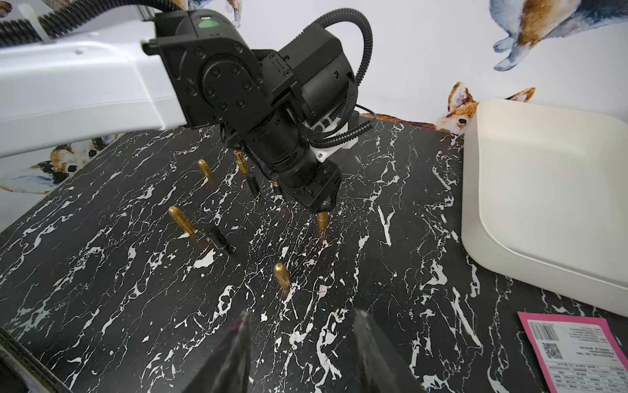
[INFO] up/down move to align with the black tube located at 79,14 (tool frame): up: 12.5 centimetres
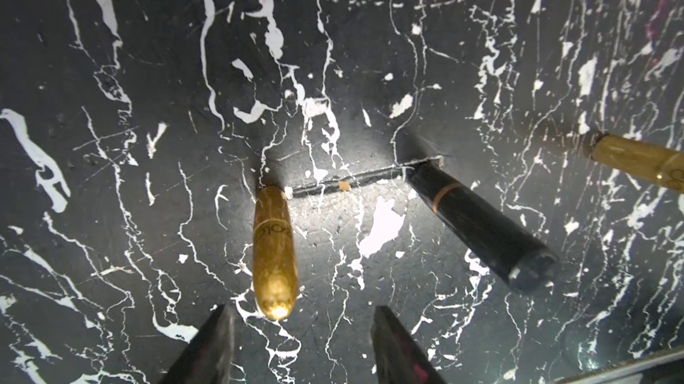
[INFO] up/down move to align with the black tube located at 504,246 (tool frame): up: 1.5 centimetres
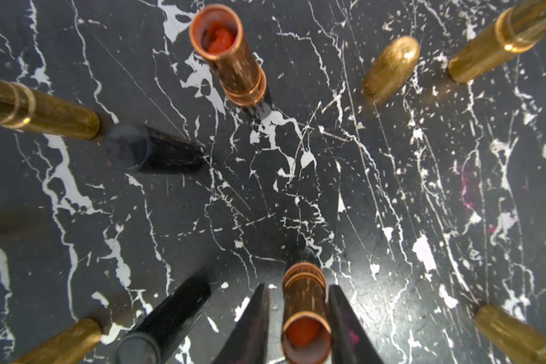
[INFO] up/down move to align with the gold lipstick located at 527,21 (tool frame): up: 10.0 centimetres
